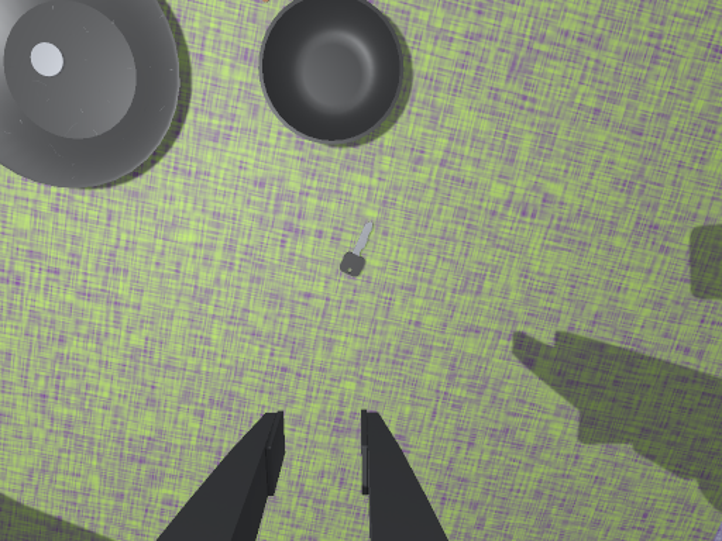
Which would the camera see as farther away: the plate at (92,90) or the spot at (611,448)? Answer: The spot at (611,448)
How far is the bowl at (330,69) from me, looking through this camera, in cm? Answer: 38.8 cm
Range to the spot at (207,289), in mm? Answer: 427 mm
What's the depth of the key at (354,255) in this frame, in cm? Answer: 41.9 cm
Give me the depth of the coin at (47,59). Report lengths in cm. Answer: 38.1 cm
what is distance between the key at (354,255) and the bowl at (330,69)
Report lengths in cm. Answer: 15.7 cm
